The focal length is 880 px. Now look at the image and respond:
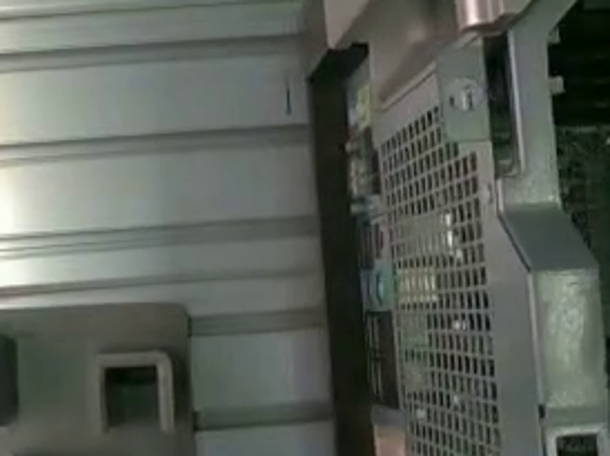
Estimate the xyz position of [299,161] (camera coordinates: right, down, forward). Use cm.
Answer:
(-0.3, -2.8, 38.0)

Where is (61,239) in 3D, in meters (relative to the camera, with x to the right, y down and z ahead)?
(-0.102, 0.004, 0.359)

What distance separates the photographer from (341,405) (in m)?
0.356

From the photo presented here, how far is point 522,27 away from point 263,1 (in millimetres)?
168

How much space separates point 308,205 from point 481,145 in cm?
14.7

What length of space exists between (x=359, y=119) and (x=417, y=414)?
11.5 centimetres

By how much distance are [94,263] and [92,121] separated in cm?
6.0

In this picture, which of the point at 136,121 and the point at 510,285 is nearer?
the point at 510,285

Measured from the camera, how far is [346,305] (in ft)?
1.178

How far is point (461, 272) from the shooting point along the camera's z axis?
0.847 feet

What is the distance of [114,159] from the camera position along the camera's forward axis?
0.366 m

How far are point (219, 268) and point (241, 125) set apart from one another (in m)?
0.061

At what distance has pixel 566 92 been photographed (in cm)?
38.8

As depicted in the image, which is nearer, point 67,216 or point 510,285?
point 510,285

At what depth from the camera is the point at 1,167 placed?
35.7 cm

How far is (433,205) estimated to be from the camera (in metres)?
0.281

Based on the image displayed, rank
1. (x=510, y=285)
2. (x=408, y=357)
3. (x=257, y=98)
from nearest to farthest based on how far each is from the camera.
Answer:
(x=510, y=285)
(x=408, y=357)
(x=257, y=98)

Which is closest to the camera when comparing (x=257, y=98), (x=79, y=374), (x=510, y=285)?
(x=510, y=285)

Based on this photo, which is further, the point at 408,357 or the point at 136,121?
the point at 136,121

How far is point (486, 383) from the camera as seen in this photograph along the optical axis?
0.810 ft

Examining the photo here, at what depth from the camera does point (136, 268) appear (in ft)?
1.192

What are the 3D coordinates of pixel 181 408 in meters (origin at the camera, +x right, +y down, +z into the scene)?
(-0.051, 0.074, 0.356)
